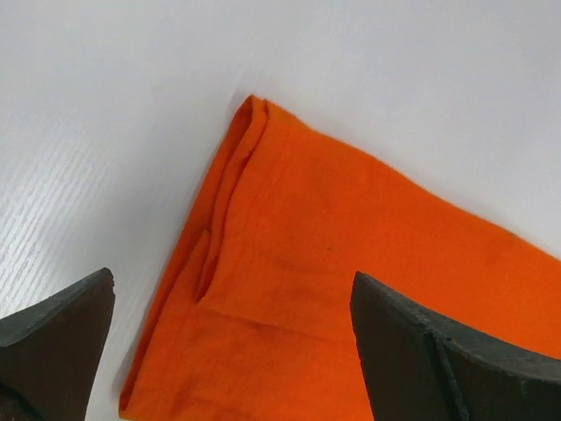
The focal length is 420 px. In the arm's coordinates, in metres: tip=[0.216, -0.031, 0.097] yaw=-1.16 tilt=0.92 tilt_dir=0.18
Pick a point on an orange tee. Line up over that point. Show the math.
Orange tee: at (309, 215)
Where the gripper would land: (185, 263)
Error right in the image: about 0.076 m
Error up in the image: about 0.028 m
Image right, in the arm's axes = (cos(yaw), sin(yaw)) = (cos(-1.16), sin(-1.16)) = (0.399, -0.917)
Image up, in the arm's axes = (-sin(yaw), cos(yaw)) = (0.917, 0.399)
Move = error right * image right + error up * image up = 0.076 * (0.399, -0.917) + 0.028 * (0.917, 0.399) = (0.056, -0.059) m
New position = tip + move = (0.216, -0.031) + (0.056, -0.059) = (0.272, -0.090) m
Distance to move = sqrt(0.056^2 + (-0.059)^2) = 0.081 m
Lined up already (within 0.02 m)? 0.081 >= 0.02, so no
